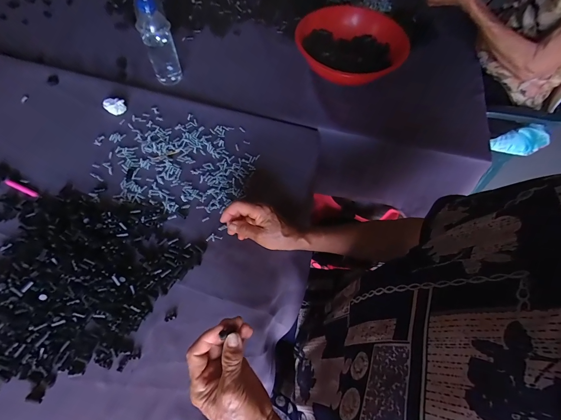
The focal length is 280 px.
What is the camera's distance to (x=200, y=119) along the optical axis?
1.953 feet

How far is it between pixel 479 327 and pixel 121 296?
441mm

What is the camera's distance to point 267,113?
621 mm

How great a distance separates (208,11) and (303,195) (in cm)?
59.0

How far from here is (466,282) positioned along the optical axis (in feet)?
0.78

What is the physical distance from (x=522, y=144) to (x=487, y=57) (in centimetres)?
27.7

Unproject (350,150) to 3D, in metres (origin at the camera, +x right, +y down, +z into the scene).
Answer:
(0.154, -0.132, 0.621)

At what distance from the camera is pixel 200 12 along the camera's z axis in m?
0.75

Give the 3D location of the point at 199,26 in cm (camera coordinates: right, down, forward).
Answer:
(-21.9, -49.9, 76.3)

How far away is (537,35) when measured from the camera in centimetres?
60.0

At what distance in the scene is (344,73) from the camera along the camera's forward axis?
58.2cm

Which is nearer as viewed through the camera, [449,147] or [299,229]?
[299,229]

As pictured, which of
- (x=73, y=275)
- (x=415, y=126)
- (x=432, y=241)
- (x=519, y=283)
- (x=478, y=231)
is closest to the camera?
(x=519, y=283)

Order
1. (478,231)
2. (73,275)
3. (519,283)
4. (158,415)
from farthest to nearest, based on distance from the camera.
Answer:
(73,275), (158,415), (478,231), (519,283)

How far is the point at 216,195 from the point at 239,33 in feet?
1.68

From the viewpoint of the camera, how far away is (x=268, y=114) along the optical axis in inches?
24.43

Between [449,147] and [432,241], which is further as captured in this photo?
[449,147]

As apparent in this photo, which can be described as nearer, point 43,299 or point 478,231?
point 478,231

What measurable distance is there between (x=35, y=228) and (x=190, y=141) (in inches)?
11.74

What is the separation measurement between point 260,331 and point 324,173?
1.392ft

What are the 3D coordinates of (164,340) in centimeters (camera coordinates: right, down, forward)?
(-16.9, 19.2, 41.1)

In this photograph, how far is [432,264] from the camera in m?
0.28

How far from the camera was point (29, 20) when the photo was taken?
736 mm
